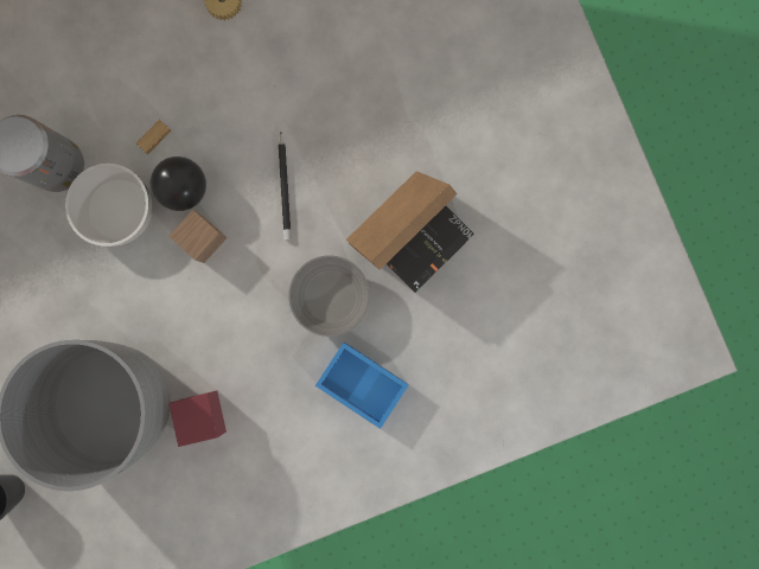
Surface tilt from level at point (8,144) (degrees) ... 0°
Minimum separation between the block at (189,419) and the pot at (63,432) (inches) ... 0.3 in
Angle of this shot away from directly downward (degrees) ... 3°
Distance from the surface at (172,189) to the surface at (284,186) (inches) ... 5.6 in
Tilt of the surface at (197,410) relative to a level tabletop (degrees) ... 0°
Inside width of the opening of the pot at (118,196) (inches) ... 3.9 in
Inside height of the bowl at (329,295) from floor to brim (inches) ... 1.2 in
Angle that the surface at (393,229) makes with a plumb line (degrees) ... 29°
